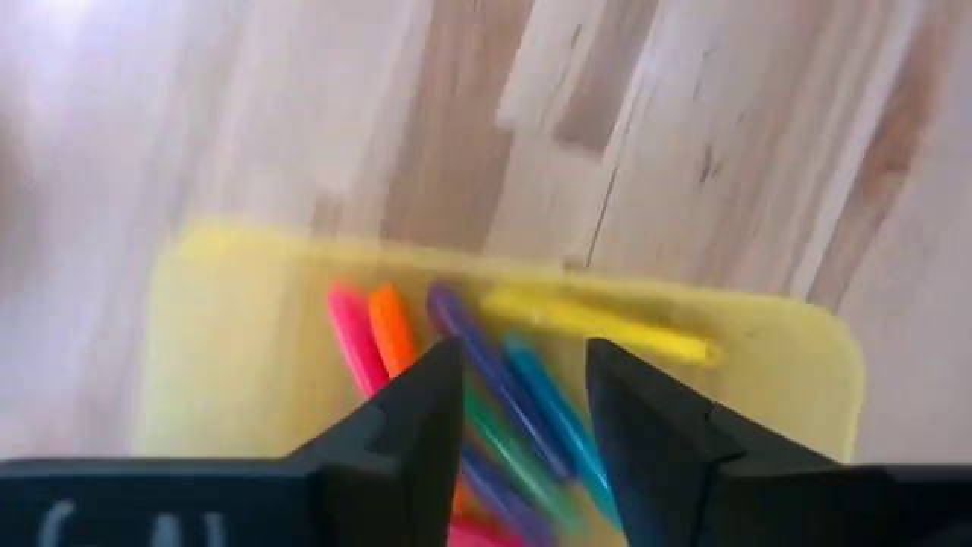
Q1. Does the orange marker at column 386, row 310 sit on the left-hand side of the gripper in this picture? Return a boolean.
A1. True

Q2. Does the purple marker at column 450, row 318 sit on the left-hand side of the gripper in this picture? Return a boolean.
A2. True

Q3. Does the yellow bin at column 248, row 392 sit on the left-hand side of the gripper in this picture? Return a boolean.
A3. True

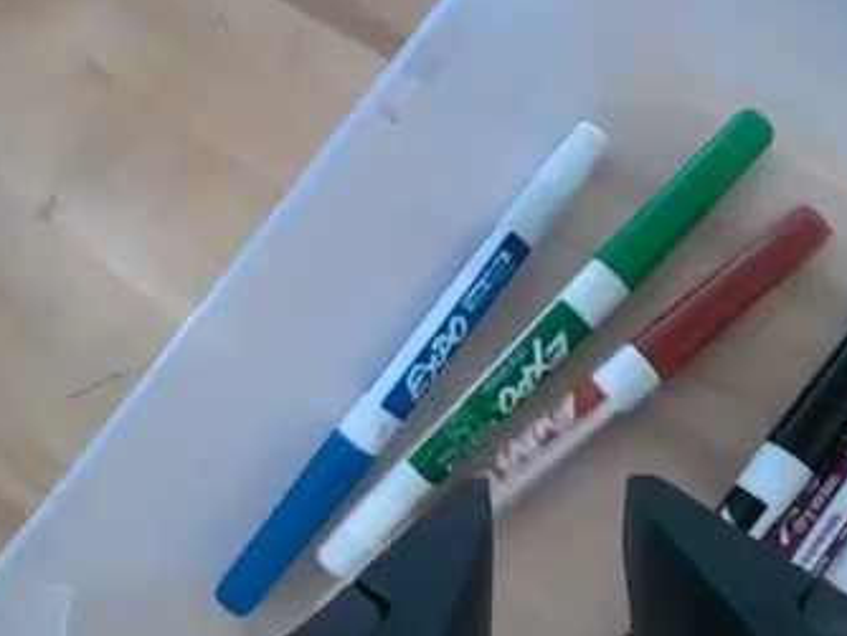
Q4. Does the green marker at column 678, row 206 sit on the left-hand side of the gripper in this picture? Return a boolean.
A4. False

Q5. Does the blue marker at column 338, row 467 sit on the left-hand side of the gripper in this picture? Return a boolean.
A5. True

